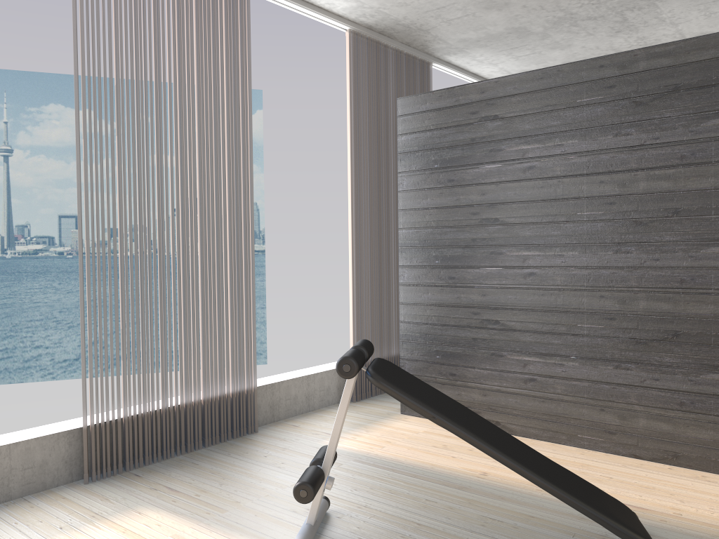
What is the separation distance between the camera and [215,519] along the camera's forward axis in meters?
2.60

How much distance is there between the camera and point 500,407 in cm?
378

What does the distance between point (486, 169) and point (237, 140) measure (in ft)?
4.98

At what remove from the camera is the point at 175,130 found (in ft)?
11.1

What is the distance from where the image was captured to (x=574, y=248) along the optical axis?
3459 mm

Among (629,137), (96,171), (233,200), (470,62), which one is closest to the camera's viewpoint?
(96,171)

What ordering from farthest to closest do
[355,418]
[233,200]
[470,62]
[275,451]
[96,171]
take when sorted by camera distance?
[470,62]
[355,418]
[233,200]
[275,451]
[96,171]

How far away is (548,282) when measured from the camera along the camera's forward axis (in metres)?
3.56

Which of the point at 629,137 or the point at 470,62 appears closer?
the point at 629,137

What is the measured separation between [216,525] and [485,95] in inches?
110

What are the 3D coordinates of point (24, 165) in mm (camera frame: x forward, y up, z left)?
(29289, 4905, 15771)

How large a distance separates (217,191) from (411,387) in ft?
6.19

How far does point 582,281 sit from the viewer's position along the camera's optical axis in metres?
3.44

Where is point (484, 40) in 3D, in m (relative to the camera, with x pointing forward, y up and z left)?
(4.91, 1.81, -0.99)

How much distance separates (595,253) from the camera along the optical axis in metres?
3.39

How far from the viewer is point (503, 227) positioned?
3.73 meters

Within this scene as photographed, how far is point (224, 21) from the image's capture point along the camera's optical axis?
3685 millimetres

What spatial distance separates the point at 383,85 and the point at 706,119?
2445 millimetres

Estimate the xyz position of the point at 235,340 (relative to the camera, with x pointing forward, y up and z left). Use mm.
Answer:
(3729, -423, 742)

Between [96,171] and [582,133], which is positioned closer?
[96,171]

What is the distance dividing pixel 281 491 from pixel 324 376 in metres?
1.58

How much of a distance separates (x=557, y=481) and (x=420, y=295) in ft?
6.73

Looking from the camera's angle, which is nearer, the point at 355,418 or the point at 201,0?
the point at 201,0
